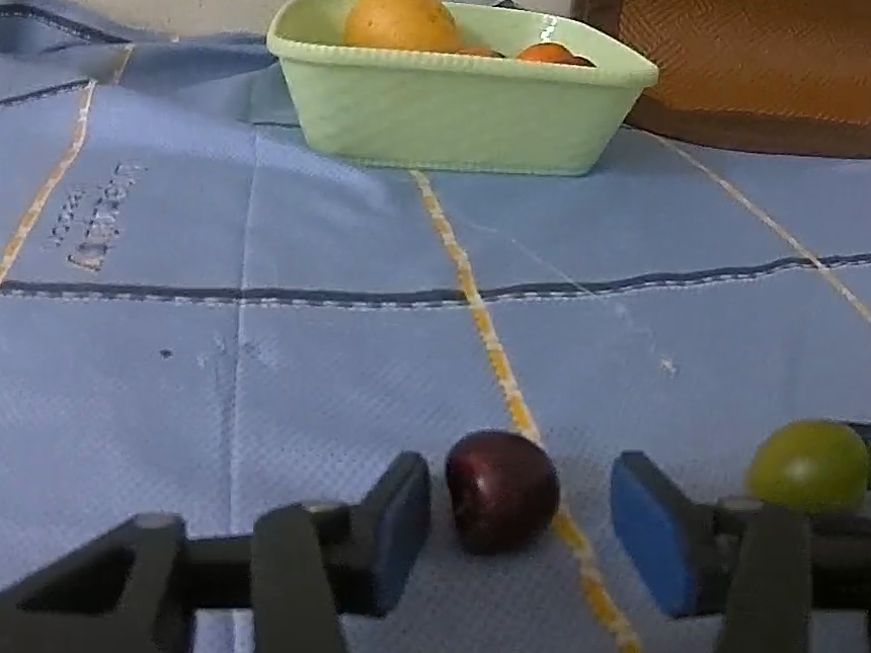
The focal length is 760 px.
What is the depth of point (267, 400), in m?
0.187
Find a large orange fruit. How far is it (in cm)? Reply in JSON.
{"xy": [402, 14], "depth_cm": 37.5}
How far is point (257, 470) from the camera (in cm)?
16.7
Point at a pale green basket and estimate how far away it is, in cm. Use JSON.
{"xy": [463, 115], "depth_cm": 30.6}
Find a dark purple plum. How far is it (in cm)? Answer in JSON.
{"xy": [501, 491], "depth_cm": 15.0}
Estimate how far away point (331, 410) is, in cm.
18.9
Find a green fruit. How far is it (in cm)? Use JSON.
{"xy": [808, 467], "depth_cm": 17.1}
